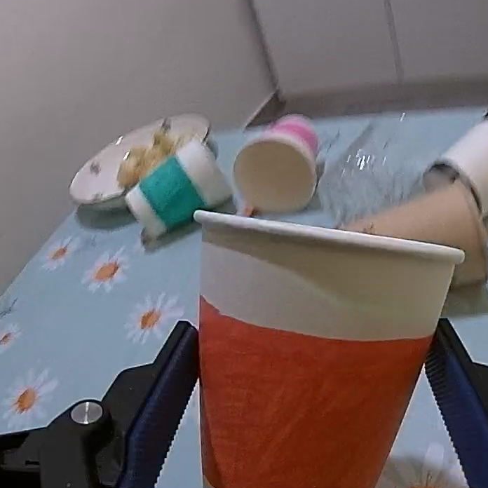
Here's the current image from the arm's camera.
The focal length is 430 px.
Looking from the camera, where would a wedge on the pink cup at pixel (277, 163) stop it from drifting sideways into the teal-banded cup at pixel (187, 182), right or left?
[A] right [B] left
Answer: [B] left
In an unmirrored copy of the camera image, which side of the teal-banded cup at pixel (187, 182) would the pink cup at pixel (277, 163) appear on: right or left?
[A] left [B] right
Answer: [B] right
